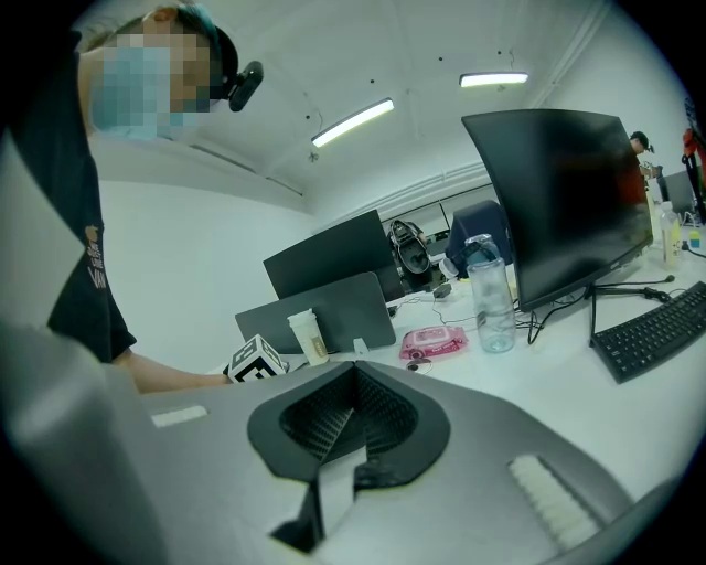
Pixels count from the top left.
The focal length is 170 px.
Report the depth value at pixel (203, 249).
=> Pixel (203, 249) sits about 139.8 centimetres away.
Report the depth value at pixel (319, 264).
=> Pixel (319, 264) sits about 69.8 centimetres away.
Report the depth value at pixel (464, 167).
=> Pixel (464, 167) sits about 212.6 centimetres away.
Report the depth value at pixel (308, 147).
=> Pixel (308, 147) sits about 240.9 centimetres away.
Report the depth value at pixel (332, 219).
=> Pixel (332, 219) sits about 335.4 centimetres away.
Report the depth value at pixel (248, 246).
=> Pixel (248, 246) sits about 194.8 centimetres away.
